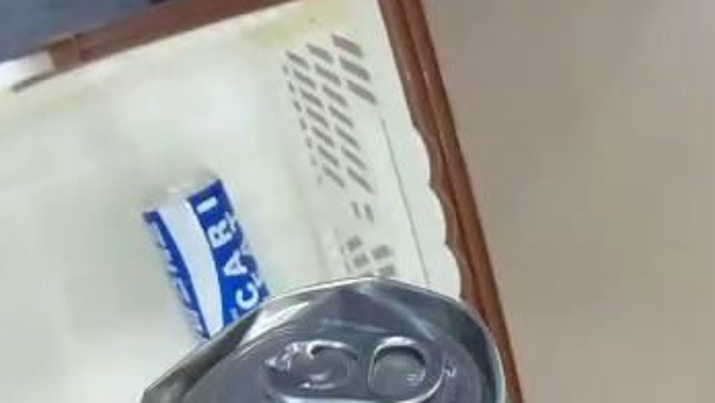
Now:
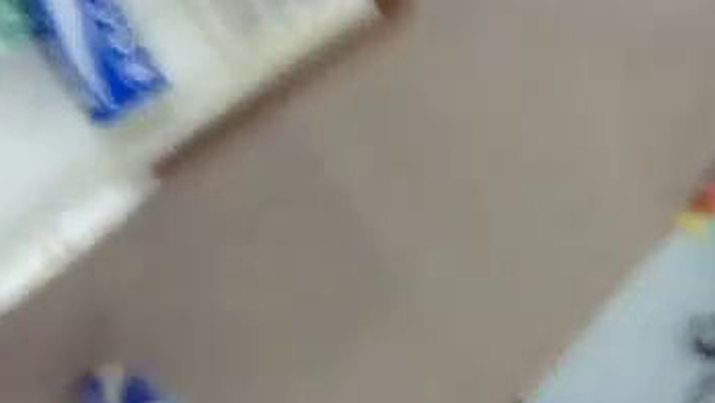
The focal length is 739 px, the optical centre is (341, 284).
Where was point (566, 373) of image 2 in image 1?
out of view
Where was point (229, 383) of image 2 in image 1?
out of view
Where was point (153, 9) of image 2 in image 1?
[291, 285]
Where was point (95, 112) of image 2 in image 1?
hidden
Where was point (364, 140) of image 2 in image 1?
out of view
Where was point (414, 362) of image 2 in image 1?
out of view
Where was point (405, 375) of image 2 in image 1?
out of view
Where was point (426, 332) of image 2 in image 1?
out of view
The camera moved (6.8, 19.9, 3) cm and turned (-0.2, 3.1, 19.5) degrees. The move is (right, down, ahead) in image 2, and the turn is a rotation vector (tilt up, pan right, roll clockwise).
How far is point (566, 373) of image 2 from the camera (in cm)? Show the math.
Same point in image 1: out of view, so can't triangulate
Depth ≈ 83.5 cm
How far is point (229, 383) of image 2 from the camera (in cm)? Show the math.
Same point in image 1: out of view, so can't triangulate
Depth ≈ 52.2 cm
